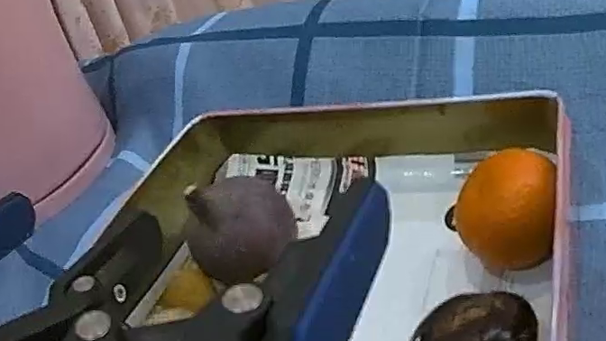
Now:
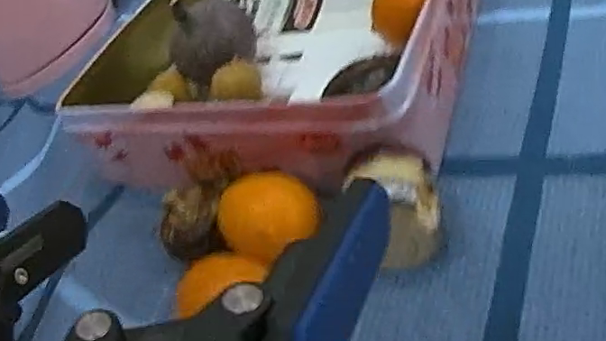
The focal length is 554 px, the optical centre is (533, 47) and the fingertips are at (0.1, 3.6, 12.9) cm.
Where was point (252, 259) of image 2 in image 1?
out of view
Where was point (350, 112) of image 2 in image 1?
out of view
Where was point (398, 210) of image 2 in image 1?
out of view
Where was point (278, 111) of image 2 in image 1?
out of view
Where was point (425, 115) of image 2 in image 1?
out of view
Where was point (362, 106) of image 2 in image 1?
out of view
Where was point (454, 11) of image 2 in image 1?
[570, 225]
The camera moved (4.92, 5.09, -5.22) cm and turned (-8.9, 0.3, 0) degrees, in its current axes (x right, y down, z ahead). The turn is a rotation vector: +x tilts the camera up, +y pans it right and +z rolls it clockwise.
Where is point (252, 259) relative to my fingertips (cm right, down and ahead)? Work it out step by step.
Match in image 1: out of view, so can't triangulate
Estimated depth ≈ 15.3 cm
Right of the camera ≈ -9.1 cm
Down from the camera ≈ 6.9 cm
From the fingertips = (right, down, depth) - fingertips = (-9.1, 6.9, 15.3) - (0.1, 3.6, 12.9) = (-9.2, 3.3, 2.4) cm
Between the fingers? no
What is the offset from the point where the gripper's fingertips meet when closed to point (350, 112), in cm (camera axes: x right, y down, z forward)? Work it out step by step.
Match in image 1: out of view, so can't triangulate
Estimated depth ≈ 17.6 cm
Right of the camera ≈ -6.1 cm
Down from the camera ≈ 2.2 cm
From the fingertips = (right, down, depth) - fingertips = (-6.1, 2.2, 17.6) - (0.1, 3.6, 12.9) = (-6.2, -1.4, 4.7) cm
Between the fingers? no
